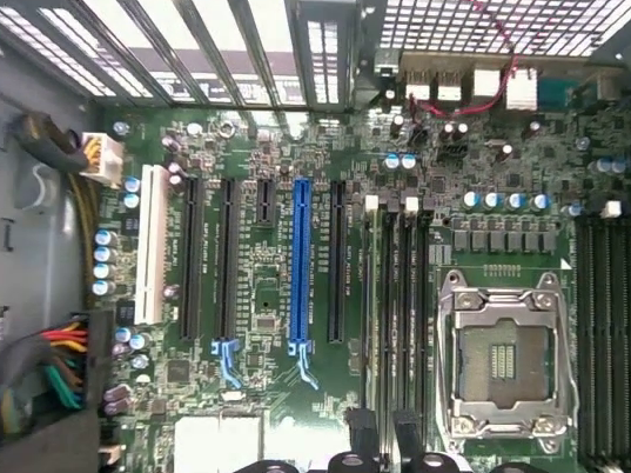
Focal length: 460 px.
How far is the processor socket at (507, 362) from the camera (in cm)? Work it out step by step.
Real size ≈ 8.4 cm
Endpoints: (505, 437), (509, 289)
Apparent size = √((509 - 505)² + (437 - 289)²) = 148 px
Depth = focal length × real size / apparent size = 460 × 8.4 / 148 = 26.1 cm
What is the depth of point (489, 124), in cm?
27.7
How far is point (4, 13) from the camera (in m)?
0.176
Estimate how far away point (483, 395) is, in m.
0.262
